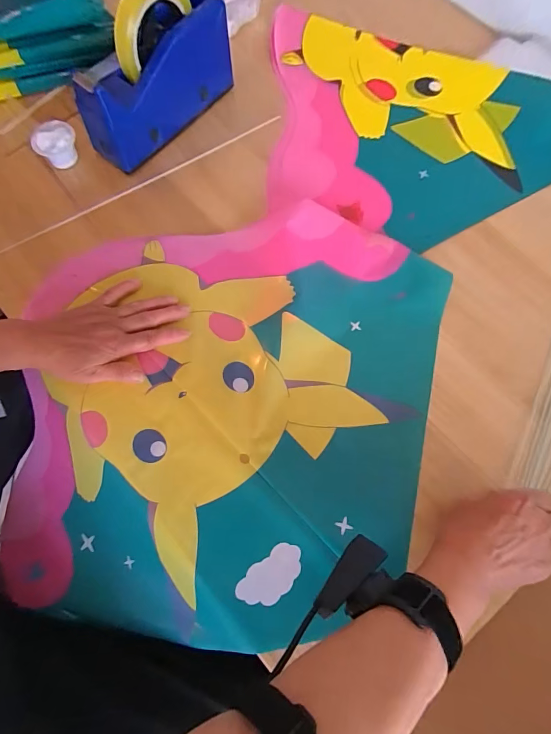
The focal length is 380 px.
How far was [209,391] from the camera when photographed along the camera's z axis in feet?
1.342

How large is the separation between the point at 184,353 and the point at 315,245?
19.4 cm

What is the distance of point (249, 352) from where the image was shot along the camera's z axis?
42.4 cm

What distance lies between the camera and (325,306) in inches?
17.34

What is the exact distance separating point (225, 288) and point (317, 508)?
10.53 inches

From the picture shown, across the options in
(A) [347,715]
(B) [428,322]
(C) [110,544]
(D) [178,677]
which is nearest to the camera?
(A) [347,715]

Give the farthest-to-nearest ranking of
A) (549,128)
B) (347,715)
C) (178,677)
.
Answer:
(549,128)
(178,677)
(347,715)

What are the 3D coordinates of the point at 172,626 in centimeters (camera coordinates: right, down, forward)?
(-10.7, 26.8, 35.6)

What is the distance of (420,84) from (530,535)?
0.586 meters

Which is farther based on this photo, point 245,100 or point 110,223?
point 245,100

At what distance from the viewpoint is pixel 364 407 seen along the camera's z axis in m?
0.411

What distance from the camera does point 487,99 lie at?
1.845ft

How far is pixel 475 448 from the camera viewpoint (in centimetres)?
40.0

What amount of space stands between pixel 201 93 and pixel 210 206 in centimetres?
15.2

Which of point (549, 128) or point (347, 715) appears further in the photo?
point (549, 128)

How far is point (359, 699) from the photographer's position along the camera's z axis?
0.196 m

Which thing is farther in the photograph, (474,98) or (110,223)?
(474,98)

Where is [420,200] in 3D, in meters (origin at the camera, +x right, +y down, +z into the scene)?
(0.178, -0.201, 0.508)

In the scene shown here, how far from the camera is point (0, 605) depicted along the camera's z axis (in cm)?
36.5

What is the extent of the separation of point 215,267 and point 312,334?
0.143 m

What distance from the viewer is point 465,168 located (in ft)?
1.746

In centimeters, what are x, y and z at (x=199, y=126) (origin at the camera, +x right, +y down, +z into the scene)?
(-10.7, -32.3, 55.0)

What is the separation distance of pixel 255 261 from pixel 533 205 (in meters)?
0.351
